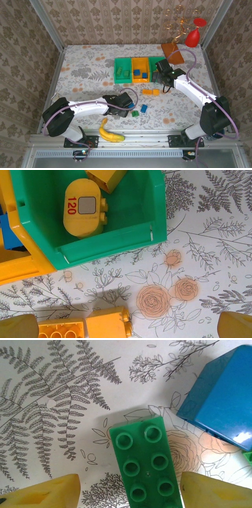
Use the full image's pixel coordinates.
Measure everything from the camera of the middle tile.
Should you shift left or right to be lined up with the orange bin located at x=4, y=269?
In this image, the orange bin located at x=4, y=269 sits on the gripper's left.
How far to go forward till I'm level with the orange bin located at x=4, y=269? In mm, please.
The forward distance from the fingertips along the gripper's pointing direction to the orange bin located at x=4, y=269 is 91 millimeters.
